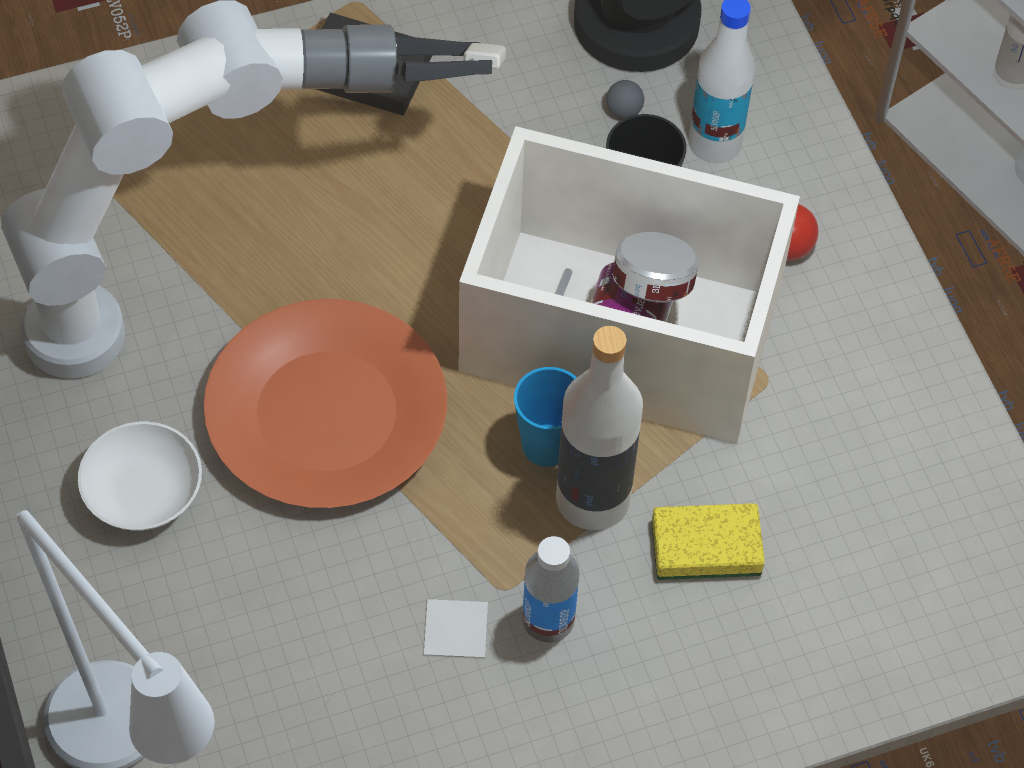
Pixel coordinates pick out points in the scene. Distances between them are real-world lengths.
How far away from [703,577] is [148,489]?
0.567m

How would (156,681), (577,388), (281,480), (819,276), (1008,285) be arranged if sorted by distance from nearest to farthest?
(156,681), (577,388), (281,480), (819,276), (1008,285)

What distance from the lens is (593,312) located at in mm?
2421

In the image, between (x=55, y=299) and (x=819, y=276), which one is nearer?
(x=55, y=299)

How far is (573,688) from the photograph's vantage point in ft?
7.870

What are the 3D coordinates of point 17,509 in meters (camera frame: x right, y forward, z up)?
(-0.498, 2.486, -0.126)

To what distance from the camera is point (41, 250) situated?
2402 mm

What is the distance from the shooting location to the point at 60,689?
2.367m

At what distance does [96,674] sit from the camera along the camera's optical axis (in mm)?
2376

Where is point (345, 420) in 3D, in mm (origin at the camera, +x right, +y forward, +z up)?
(-172, 2543, -38)

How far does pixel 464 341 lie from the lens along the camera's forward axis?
252.8 cm

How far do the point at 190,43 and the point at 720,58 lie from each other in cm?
56.5

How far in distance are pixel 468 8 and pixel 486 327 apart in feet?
1.665

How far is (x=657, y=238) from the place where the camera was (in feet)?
8.305

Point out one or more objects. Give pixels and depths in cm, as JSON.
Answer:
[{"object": "bowl", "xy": [139, 475], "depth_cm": 250.5}]

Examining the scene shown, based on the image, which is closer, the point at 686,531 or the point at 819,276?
the point at 686,531

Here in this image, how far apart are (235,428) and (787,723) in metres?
0.634

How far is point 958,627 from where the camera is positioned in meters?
2.442
